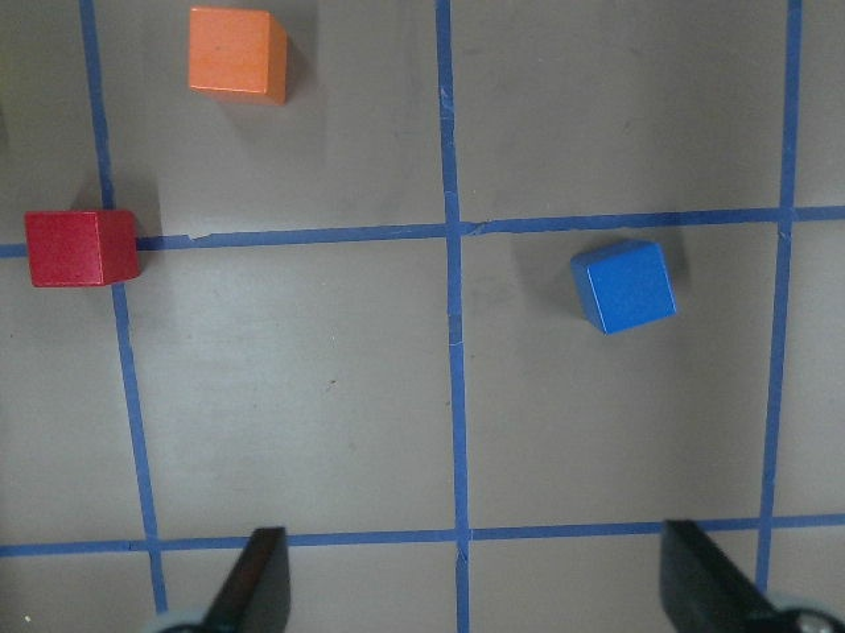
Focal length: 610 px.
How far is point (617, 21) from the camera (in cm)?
41.5
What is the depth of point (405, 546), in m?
0.485
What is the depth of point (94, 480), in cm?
47.6
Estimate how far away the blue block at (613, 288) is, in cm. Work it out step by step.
Actual span ~ 5.8 cm
Edge pixels: (581, 298), (667, 273)
Span in pixels = sqrt((667 - 581)**2 + (298 - 273)**2) = 90 px
Distance from the camera = focal length * actual span / span in pixels = 610 * 5.8 / 90 = 39.3 cm
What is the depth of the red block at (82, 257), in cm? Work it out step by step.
Actual span ~ 4.8 cm
Edge pixels: (81, 211), (83, 285)
Span in pixels = sqrt((83 - 81)**2 + (285 - 211)**2) = 74 px
Distance from the camera = focal length * actual span / span in pixels = 610 * 4.8 / 74 = 39.6 cm
